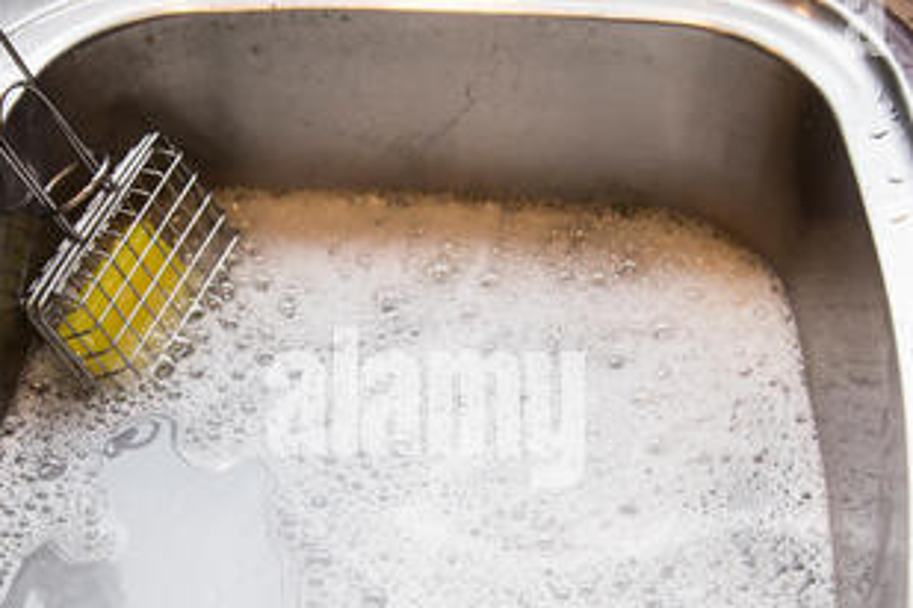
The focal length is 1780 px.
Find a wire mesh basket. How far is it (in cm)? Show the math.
Pixel: (134, 267)
Opposite edges: (75, 370), (190, 166)
Apparent size = √((190 − 75)² + (370 − 166)²) = 234 px
Physical size ≈ 9.1 cm
Distance = focal length × physical size / apparent size = 1780 × 9.1 / 234 = 69.2 cm
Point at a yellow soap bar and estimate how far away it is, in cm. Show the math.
Pixel: (122, 302)
Opposite edges: (87, 367), (161, 240)
Apparent size = √((161 − 87)² + (367 − 240)²) = 147 px
Physical size ≈ 5.7 cm
Distance = focal length × physical size / apparent size = 1780 × 5.7 / 147 = 69.0 cm
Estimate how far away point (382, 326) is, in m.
0.716
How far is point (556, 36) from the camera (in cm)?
69.0
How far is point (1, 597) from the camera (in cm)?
65.0
